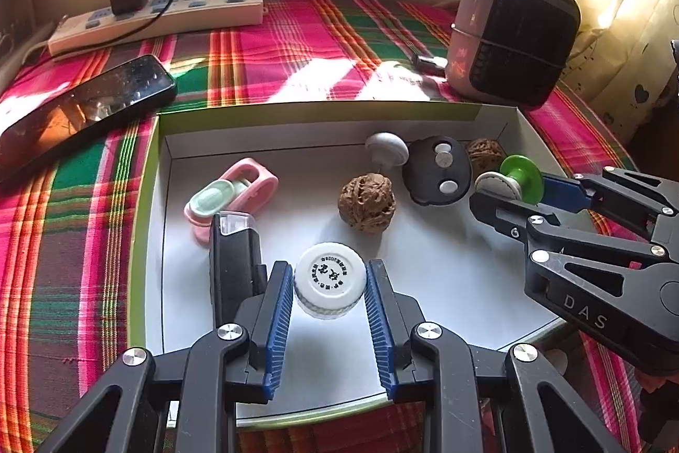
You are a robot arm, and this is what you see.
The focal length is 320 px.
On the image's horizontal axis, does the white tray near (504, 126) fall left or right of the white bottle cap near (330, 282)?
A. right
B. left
A.
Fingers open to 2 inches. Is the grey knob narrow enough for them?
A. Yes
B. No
A.
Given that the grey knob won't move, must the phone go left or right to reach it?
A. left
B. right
B.
